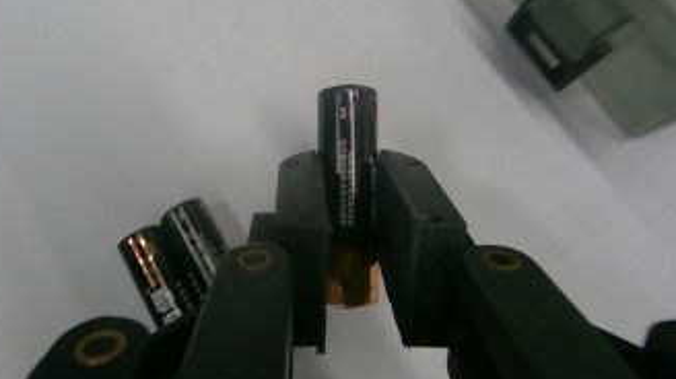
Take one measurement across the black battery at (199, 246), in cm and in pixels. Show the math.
Actual size: about 1.3 cm
Endpoints: (177, 258), (221, 236)
Size in the image = sqrt((221 - 177)^2 + (258 - 236)^2) = 49 px
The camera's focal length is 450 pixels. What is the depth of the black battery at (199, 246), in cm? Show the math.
Distance = focal length * actual size / size in the image = 450 * 1.3 / 49 = 11.9 cm
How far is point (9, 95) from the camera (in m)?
0.156
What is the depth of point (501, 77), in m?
0.145
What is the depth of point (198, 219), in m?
0.127
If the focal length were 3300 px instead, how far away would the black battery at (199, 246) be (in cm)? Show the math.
Distance = focal length * actual size / size in the image = 3300 * 1.3 / 49 = 87.6 cm
